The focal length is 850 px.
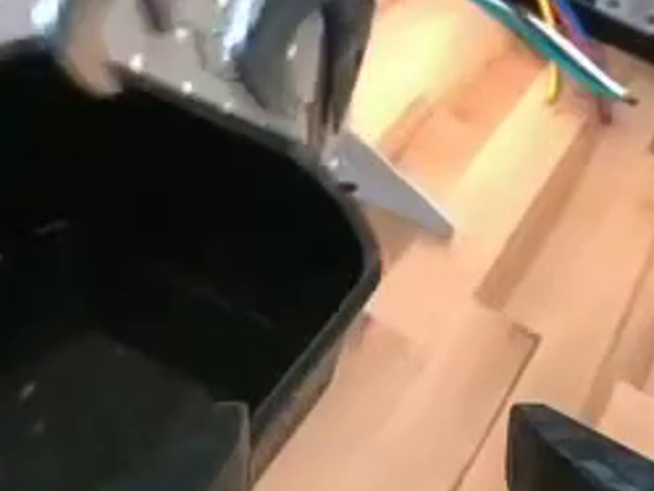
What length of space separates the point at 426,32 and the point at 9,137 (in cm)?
42.5

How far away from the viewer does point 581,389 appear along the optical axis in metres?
0.43

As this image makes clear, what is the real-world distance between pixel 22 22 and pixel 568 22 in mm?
471

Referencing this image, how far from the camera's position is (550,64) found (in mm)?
608

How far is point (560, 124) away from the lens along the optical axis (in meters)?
0.57

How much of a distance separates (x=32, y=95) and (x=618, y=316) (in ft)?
1.12

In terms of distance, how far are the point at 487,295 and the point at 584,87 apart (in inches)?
8.31

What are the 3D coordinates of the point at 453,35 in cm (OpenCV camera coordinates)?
(8.9, -14.9, 61.6)

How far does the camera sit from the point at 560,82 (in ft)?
1.96

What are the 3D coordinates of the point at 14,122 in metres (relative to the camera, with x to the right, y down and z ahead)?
(-0.088, -0.035, 0.238)

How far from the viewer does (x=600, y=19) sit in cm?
62.4

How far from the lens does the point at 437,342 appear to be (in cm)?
43.8

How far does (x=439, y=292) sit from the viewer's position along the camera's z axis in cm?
46.0

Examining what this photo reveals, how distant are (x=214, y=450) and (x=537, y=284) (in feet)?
1.33

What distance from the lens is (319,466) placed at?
384mm

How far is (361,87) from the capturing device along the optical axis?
0.56m

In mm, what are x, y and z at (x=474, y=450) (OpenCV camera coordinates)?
(69, 97, 401)
